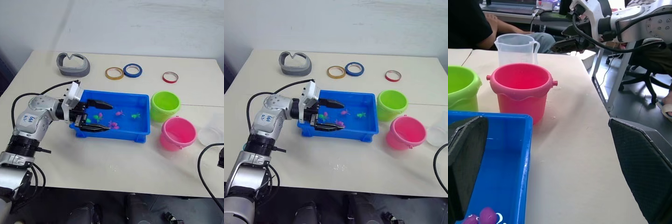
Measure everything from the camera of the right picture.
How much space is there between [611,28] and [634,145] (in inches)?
13.79

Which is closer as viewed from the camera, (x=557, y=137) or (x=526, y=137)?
(x=526, y=137)

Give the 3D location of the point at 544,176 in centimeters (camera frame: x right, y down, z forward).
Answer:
(-2.5, 10.1, 28.9)

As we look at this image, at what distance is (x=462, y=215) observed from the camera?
0.203 feet

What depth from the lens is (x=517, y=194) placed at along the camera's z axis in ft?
0.592

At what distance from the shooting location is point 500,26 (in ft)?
3.184

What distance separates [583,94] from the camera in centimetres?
51.5

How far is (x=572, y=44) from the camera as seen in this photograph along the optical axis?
433 mm

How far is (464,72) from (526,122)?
198 millimetres

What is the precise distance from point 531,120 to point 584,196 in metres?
0.137

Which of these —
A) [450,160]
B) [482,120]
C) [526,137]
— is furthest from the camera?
[526,137]

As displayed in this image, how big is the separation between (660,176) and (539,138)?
0.989ft

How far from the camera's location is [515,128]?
27.7 cm

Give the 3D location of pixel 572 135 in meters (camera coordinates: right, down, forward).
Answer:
(0.025, 0.047, 0.379)

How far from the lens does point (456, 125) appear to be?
0.231 ft

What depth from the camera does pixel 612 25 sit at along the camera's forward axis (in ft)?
1.198

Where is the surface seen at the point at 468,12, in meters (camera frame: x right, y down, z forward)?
(-0.408, -0.447, 0.784)

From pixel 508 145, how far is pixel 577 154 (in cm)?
12.5

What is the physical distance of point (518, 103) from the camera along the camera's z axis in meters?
0.329

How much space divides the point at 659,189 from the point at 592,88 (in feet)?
1.632

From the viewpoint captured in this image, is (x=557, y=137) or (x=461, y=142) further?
(x=557, y=137)

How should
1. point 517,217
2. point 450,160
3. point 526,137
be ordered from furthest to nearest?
point 526,137 → point 517,217 → point 450,160
